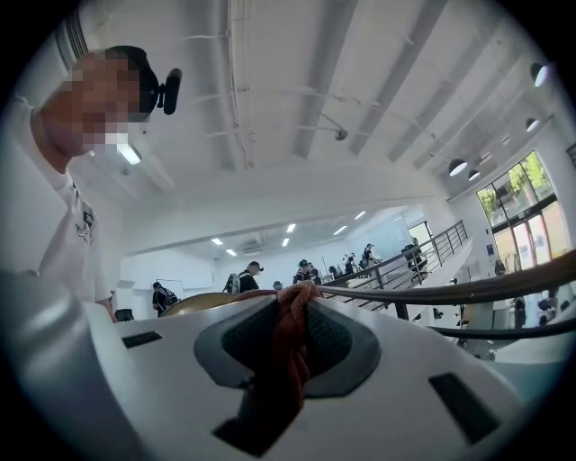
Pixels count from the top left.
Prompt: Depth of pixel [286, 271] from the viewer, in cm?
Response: Approximately 588.6 cm.

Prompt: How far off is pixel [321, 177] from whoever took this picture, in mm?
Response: Roughly 2727 mm.

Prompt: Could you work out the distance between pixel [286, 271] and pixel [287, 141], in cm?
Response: Just about 500.5 cm.

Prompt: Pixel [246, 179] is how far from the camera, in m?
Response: Approximately 2.441 m.

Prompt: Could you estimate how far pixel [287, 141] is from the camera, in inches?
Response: That's 93.7 in.

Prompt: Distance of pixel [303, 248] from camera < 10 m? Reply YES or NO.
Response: YES

